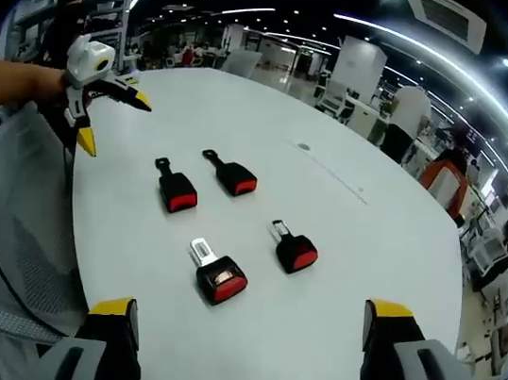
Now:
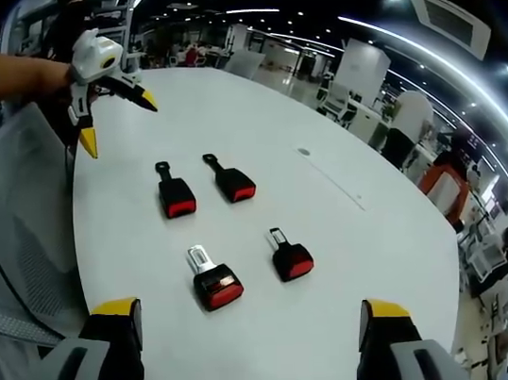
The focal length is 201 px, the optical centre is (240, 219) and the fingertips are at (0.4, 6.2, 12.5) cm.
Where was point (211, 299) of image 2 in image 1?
[215, 292]
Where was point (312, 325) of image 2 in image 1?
[317, 319]
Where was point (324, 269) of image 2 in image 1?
[328, 261]
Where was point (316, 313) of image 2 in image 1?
[321, 306]
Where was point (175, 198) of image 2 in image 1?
[176, 192]
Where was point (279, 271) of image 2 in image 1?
[282, 263]
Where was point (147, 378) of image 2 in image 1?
[146, 378]
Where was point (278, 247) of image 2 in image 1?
[280, 239]
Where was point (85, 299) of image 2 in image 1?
[85, 297]
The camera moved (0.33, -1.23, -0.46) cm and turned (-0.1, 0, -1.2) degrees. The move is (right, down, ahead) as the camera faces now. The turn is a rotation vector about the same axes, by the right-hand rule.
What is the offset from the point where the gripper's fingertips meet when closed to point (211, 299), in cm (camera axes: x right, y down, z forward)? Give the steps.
Same point in image 1: (215, 292)
Lens distortion: small
With the camera's turn undone = (215, 292) rotated by (0.1, 0, 1.2) degrees = (213, 291)
Shift in y = 291 − 299 = -8 px, too small to triangulate
Depth by eye ≈ 22.4 cm
Right of the camera ≈ -3.4 cm
Down from the camera ≈ 9.5 cm
From the fingertips = (right, down, depth) − fingertips = (-3.4, 9.5, 22.4) − (0.4, 6.2, 12.5) = (-3.8, 3.3, 9.9) cm
Would the fingertips close on that exact spot? no
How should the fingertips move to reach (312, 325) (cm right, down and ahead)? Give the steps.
Same point in image 1: (317, 319)
Lens distortion: too large to triangulate
Depth by eye ≈ 24.5 cm
Right of the camera ≈ 10.2 cm
Down from the camera ≈ 15.1 cm
From the fingertips = (right, down, depth) − fingertips = (10.2, 15.1, 24.5) − (0.4, 6.2, 12.5) = (9.8, 8.9, 12.0) cm
Would the fingertips close on that exact spot? no
